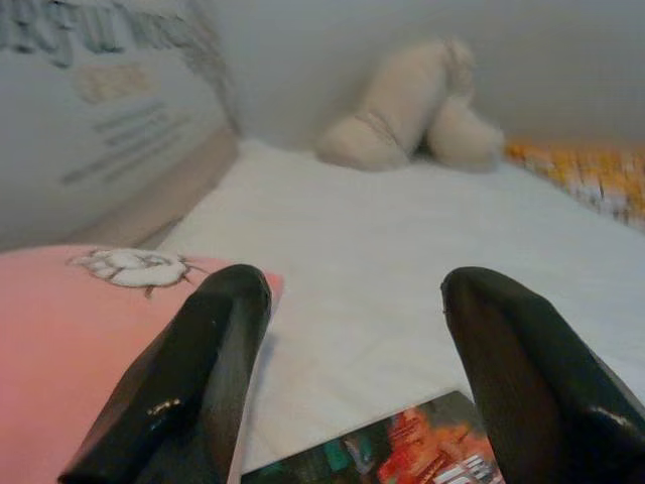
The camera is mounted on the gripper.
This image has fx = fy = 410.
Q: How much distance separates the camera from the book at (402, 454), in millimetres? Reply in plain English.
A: Along the camera's viewing axis, the book at (402, 454) is 274mm out.
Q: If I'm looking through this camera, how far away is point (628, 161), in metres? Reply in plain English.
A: Relative to the camera, point (628, 161) sits at a depth of 1.156m.
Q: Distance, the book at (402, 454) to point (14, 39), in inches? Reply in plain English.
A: Straight-line distance, the book at (402, 454) to point (14, 39): 19.4in.
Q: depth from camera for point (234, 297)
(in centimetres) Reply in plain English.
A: Point (234, 297) appears at a camera distance of 7.8cm.
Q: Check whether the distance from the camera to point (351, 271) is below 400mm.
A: No.
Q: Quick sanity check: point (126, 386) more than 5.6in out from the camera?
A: No.
